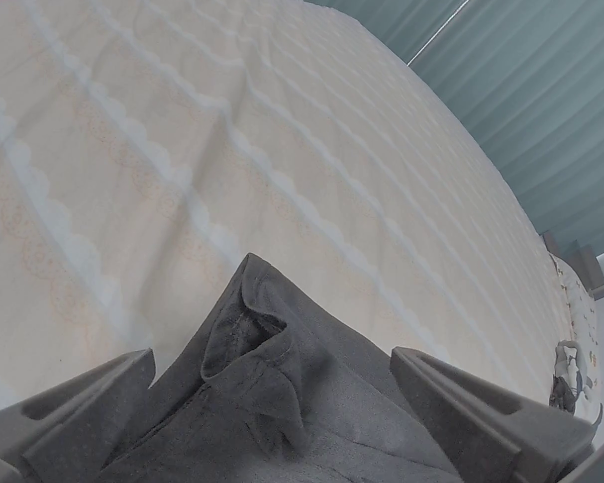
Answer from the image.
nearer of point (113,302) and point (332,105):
point (113,302)
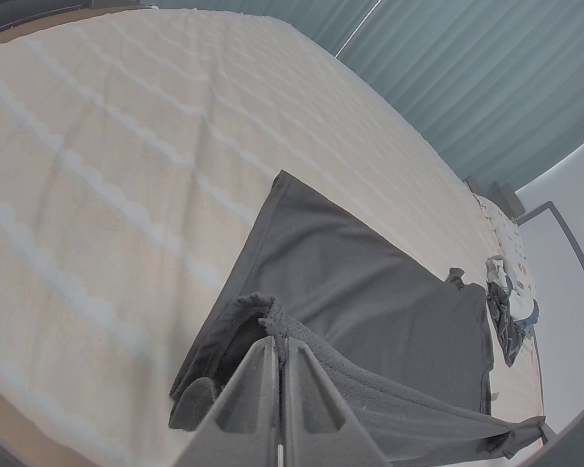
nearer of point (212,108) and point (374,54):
point (212,108)
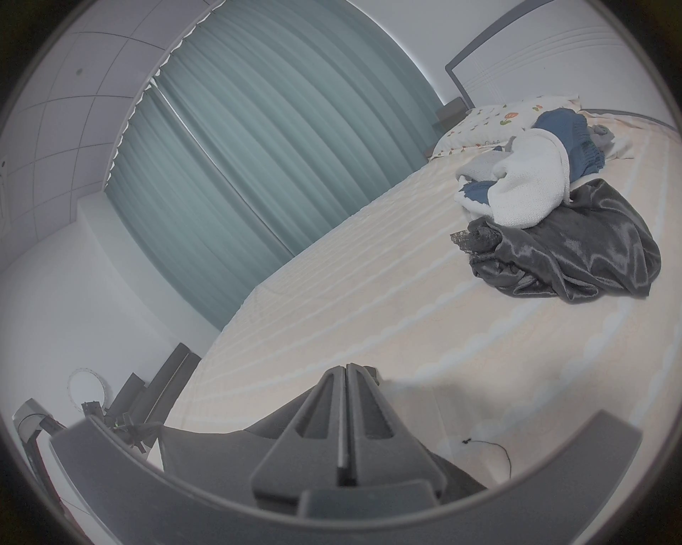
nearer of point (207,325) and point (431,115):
point (431,115)
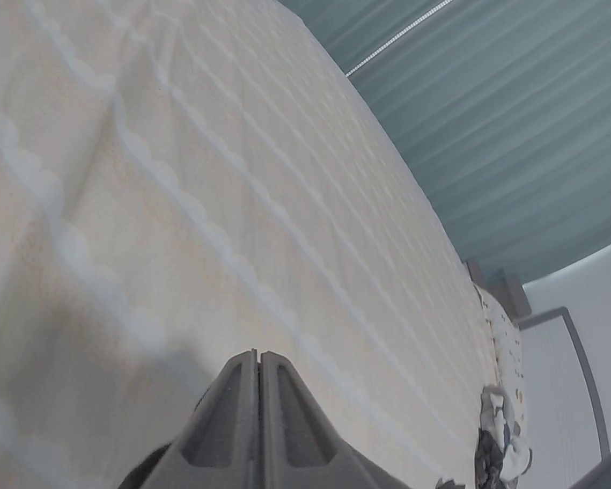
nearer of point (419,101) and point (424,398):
point (424,398)
